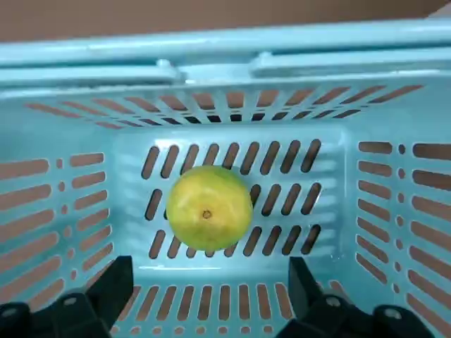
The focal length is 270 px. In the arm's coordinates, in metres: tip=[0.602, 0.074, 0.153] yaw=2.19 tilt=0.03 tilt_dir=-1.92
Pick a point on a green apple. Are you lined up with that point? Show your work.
Green apple: at (208, 208)
Going straight down, the gripper lands at: (220, 220)
Offset right in the picture ≈ -0.010 m
Offset up in the picture ≈ 0.012 m
Picture right, in the arm's axes = (cos(yaw), sin(yaw)) = (cos(2.19), sin(2.19)) = (-0.580, 0.814)
Picture up, in the arm's axes = (-sin(yaw), cos(yaw)) = (-0.814, -0.580)
Move = offset right × picture right + offset up × picture up = -0.010 × (-0.580, 0.814) + 0.012 × (-0.814, -0.580) = (-0.004, -0.015) m
Goal = tip + move = (0.602, 0.074) + (-0.004, -0.015) = (0.598, 0.059) m
Length of the move = √((-0.004)² + (-0.015)²) = 0.016 m
Lined up (within 0.02 m)? 0.016 < 0.02, so yes
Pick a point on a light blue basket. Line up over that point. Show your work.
Light blue basket: at (242, 101)
Going straight down, the gripper lands at: (220, 220)
Offset right in the picture ≈ 0.018 m
Offset up in the picture ≈ 0.094 m
Picture right, in the arm's axes = (cos(yaw), sin(yaw)) = (cos(2.19), sin(2.19)) = (-0.580, 0.814)
Picture up, in the arm's axes = (-sin(yaw), cos(yaw)) = (-0.814, -0.580)
Move = offset right × picture right + offset up × picture up = 0.018 × (-0.580, 0.814) + 0.094 × (-0.814, -0.580) = (-0.087, -0.040) m
Goal = tip + move = (0.602, 0.074) + (-0.087, -0.040) = (0.515, 0.034) m
Length of the move = √((-0.087)² + (-0.040)²) = 0.096 m
Already lined up (within 0.02 m)? 0.096 ≥ 0.02, so no
